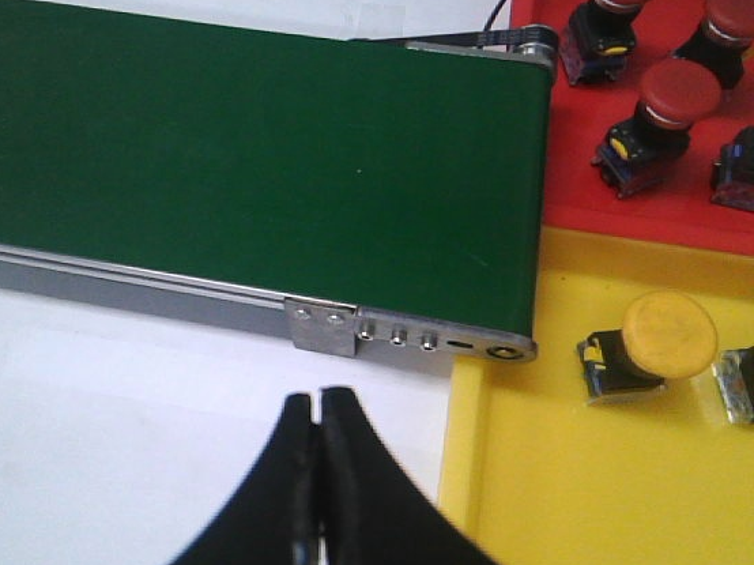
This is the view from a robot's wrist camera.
**Question:** If I draw an arrow from the gripper to the yellow cap @ column 667, row 331, does it point left or right?
**Answer:** right

**Question:** From the wrist camera's view, on which side of the gripper, left or right, could another object sit while sharing the yellow cap @ column 667, row 331's side?
**Answer:** right

**Question:** If a spotlight crossed the photo starting at the left edge, would it light the yellow tray @ column 622, row 501 before or after lighting the centre?
**Answer:** after

